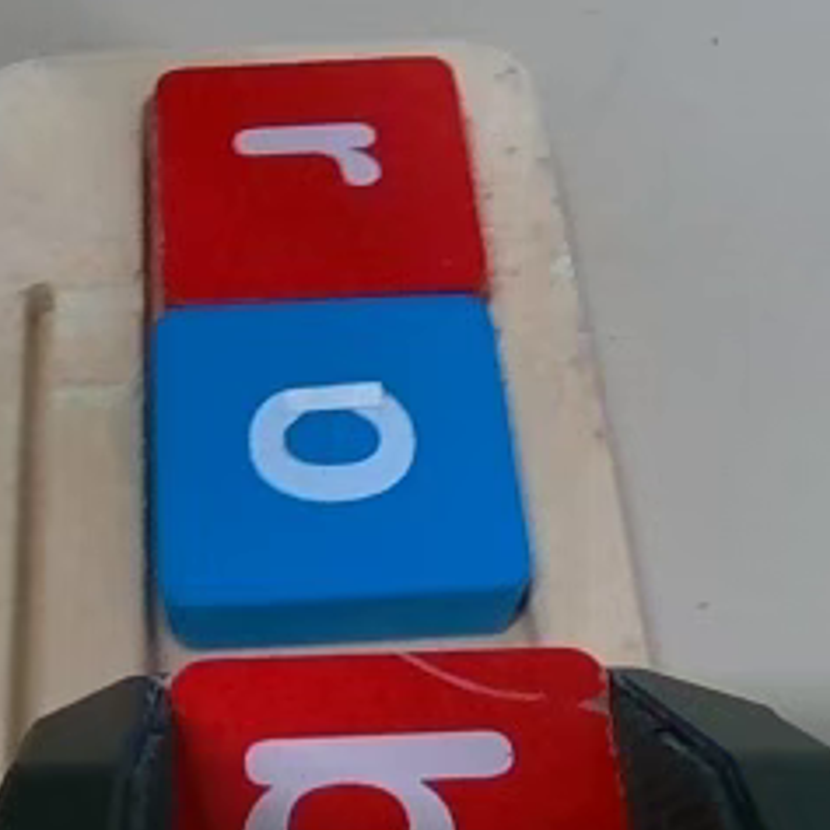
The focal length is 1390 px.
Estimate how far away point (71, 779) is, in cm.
8.1
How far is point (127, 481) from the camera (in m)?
0.12
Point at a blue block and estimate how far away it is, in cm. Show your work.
Pixel: (334, 471)
Opposite edges: (153, 481), (513, 460)
Size in pixels = √((513 - 153)² + (481 - 460)²) = 361 px
Actual size ≈ 3.1 cm
Depth = focal length · actual size / size in pixels = 1390 · 3.1 / 361 = 11.9 cm
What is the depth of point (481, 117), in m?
0.15
